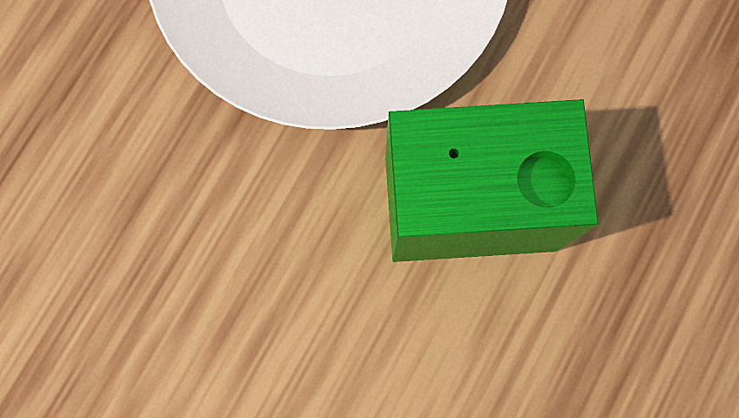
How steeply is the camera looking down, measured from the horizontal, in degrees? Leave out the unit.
79
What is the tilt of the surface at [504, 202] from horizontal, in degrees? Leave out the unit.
0
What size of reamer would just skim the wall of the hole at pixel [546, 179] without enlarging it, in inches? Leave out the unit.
0.9
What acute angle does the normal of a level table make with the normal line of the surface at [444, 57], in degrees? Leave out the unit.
29
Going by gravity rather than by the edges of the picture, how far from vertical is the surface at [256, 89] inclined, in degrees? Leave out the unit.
61
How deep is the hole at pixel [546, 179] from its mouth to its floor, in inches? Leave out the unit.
0.4
